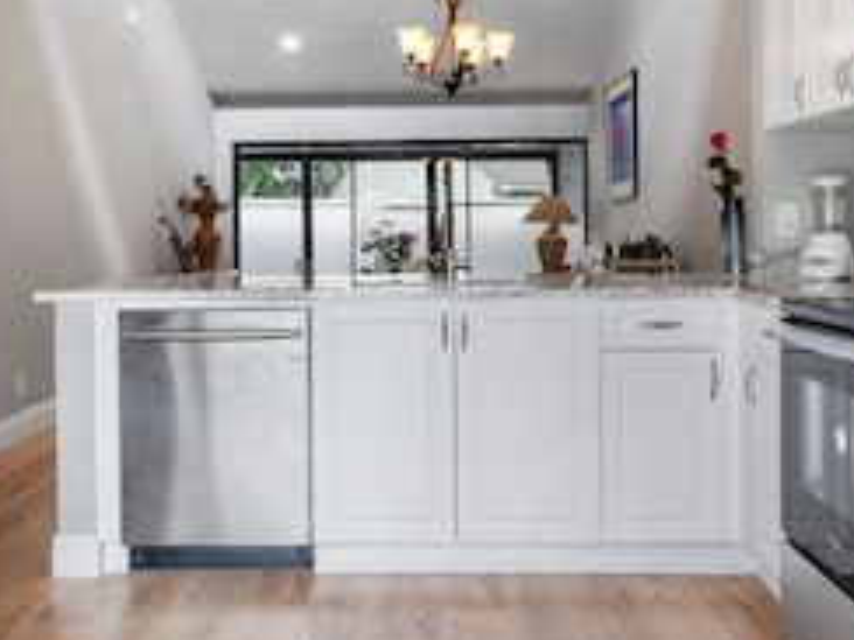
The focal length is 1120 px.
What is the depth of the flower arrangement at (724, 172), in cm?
412.1
